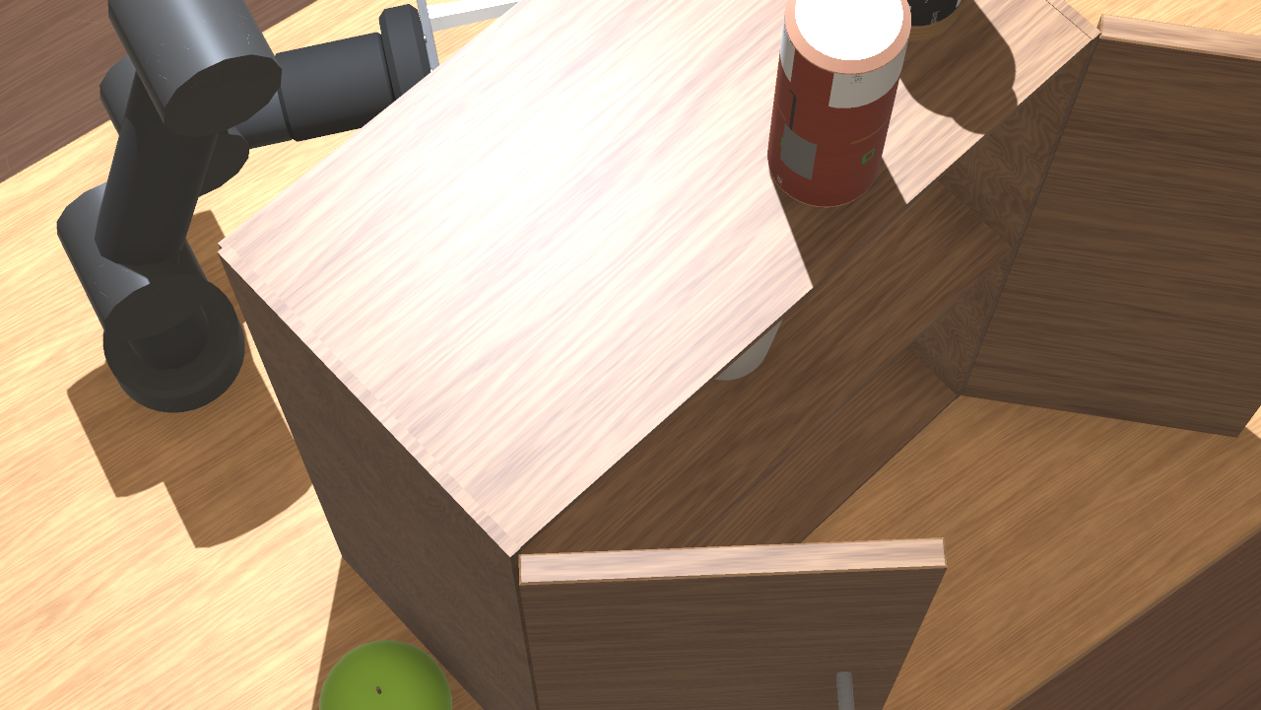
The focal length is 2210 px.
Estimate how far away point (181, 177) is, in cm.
127.9
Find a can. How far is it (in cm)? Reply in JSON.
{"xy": [835, 96], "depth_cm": 93.4}
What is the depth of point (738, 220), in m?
1.034
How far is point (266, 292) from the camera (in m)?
1.020
